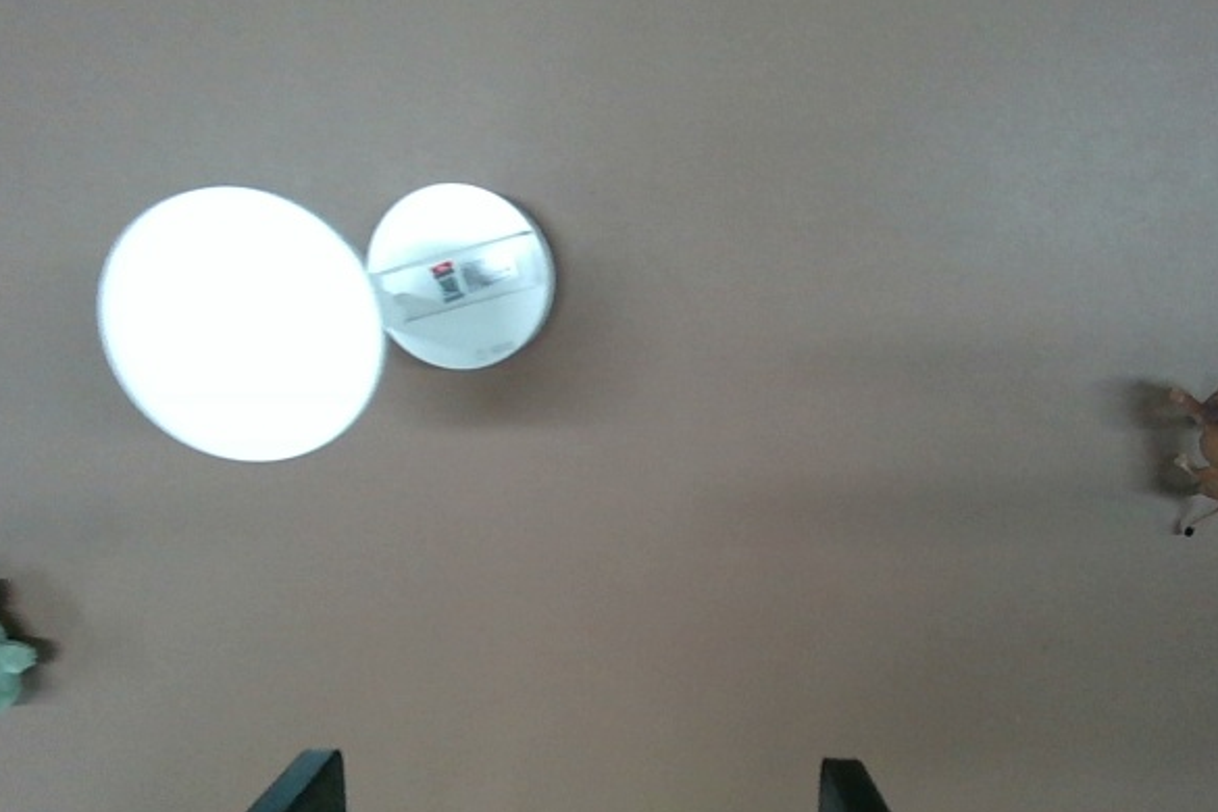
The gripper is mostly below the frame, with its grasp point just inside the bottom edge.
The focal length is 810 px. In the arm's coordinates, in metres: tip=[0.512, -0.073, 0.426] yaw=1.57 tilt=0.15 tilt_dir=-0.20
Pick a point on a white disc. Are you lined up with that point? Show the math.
White disc: at (240, 313)
Where the gripper would land: (636, 448)
Offset right in the picture ≈ -0.164 m
Offset up in the picture ≈ 0.100 m
Picture right, in the arm's axes = (cos(yaw), sin(yaw)) = (cos(1.57), sin(1.57)) = (0.001, 1.000)
Picture up, in the arm's axes = (-sin(yaw), cos(yaw)) = (-1.000, 0.001)
Move = offset right × picture right + offset up × picture up = -0.164 × (0.001, 1.000) + 0.100 × (-1.000, 0.001) = (-0.100, -0.164) m
Target = tip + move = (0.512, -0.073) + (-0.100, -0.164) = (0.412, -0.237) m
Distance to move = √((-0.100)² + (-0.164)²) = 0.192 m
Lined up (within 0.02 m)? 0.192 ≥ 0.02, so no
